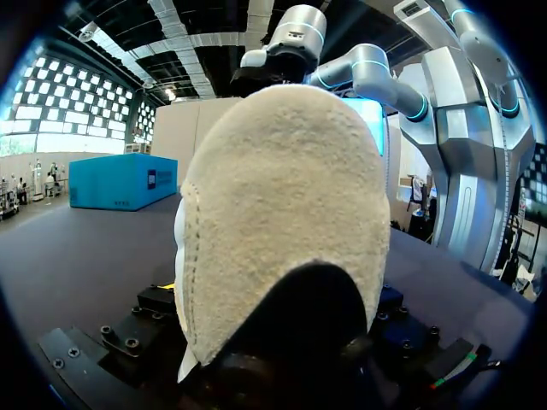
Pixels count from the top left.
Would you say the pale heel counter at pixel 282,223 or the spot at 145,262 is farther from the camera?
The spot at 145,262
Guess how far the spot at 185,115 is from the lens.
82.8 inches
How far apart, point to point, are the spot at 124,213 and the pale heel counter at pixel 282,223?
17.7 inches
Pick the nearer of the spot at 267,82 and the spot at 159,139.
The spot at 267,82
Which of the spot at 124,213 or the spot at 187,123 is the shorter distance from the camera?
The spot at 124,213
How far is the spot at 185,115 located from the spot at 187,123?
5.1 inches
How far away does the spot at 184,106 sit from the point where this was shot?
81.4 inches
